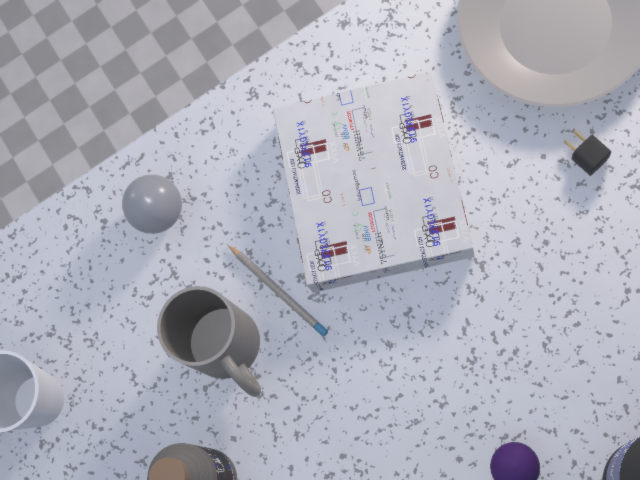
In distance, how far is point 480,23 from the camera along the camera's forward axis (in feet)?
3.521

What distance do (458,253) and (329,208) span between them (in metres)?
0.125

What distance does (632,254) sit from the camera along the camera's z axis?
1013 mm

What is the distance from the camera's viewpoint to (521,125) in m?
1.057

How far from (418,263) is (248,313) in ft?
0.555

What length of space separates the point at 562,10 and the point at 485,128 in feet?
0.450

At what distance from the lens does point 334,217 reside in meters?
1.026

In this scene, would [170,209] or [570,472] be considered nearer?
[570,472]

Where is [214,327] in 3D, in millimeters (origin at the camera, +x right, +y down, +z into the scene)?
(-99, 82, 1055)

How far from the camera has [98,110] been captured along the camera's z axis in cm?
194.7

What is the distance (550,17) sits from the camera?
1073 millimetres

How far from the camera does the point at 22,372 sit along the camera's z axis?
105.2 centimetres

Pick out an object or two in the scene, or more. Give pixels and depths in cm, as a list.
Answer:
- box (372, 183): 102.7 cm
- ball (514, 462): 94.6 cm

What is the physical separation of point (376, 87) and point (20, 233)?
38.1 centimetres

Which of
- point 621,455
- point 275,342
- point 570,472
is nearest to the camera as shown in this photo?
point 621,455

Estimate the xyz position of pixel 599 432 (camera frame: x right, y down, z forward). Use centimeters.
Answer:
(24.5, 16.9, 98.2)

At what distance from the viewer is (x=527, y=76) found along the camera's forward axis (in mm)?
1059

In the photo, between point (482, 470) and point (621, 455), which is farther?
point (482, 470)
